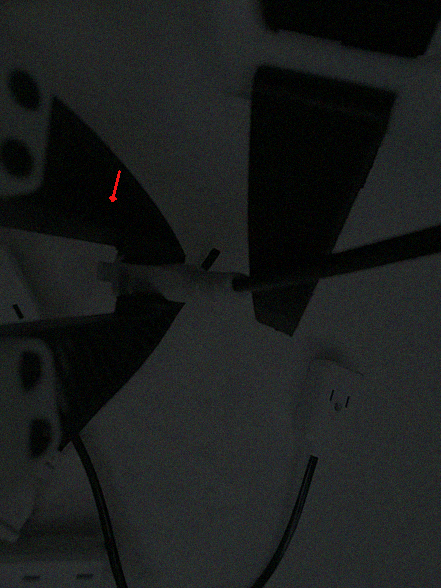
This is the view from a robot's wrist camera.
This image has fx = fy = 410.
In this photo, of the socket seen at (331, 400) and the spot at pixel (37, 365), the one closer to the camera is the spot at pixel (37, 365).
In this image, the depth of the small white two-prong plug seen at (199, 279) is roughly 126 mm.
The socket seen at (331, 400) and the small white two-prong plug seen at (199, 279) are 166 mm apart.
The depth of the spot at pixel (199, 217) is 252 mm.
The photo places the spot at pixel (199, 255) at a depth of 251 mm.
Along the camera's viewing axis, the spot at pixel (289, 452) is 266 mm out.
